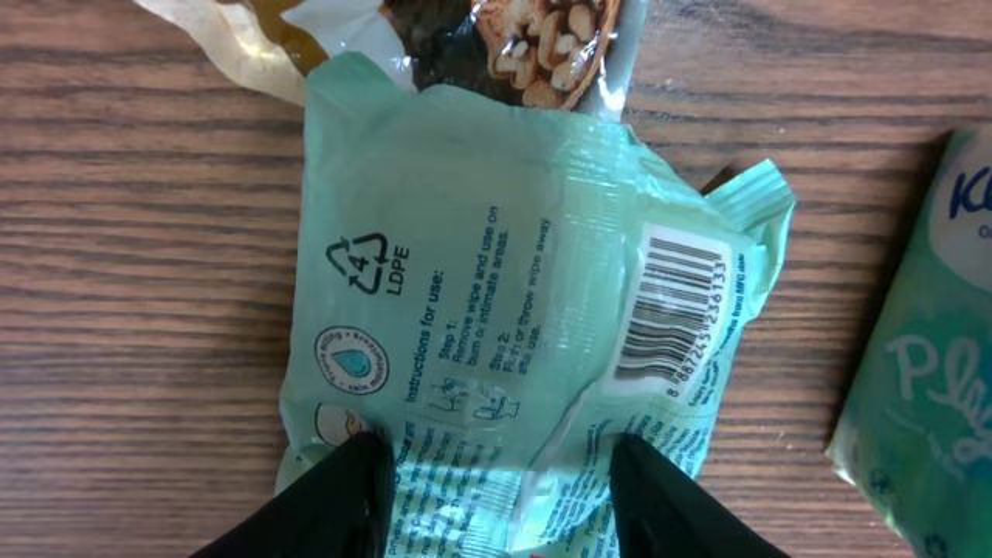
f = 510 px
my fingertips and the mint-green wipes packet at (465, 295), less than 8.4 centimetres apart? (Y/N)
Y

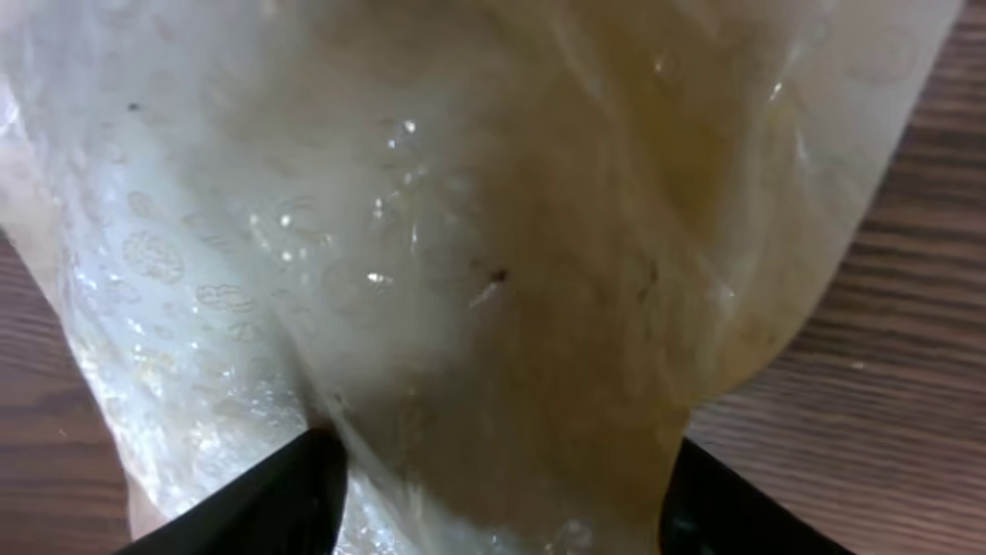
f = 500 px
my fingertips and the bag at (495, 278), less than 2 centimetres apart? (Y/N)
N

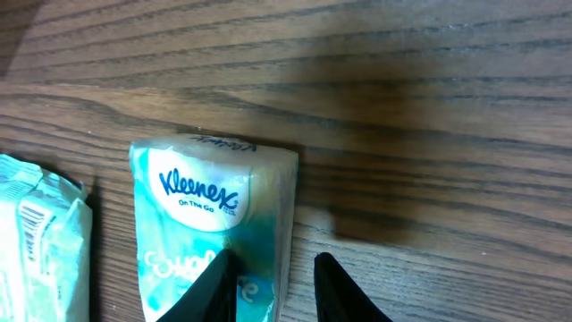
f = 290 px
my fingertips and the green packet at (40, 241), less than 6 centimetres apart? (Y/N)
N

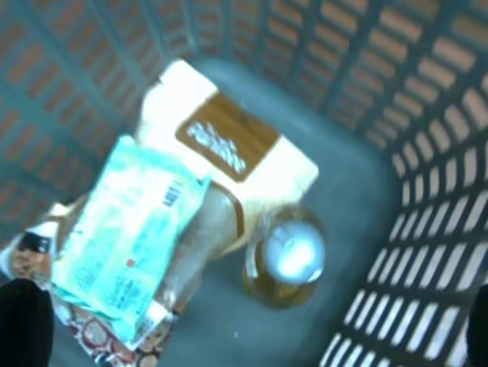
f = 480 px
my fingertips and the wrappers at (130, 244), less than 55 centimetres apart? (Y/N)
Y

